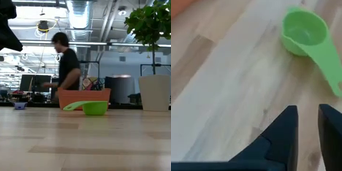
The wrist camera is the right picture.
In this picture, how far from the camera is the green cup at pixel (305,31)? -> approx. 346 mm
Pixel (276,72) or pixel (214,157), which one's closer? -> pixel (214,157)
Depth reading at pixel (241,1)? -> approx. 388 mm
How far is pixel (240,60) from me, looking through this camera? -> approx. 324 mm
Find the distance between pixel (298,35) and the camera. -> approx. 344 mm
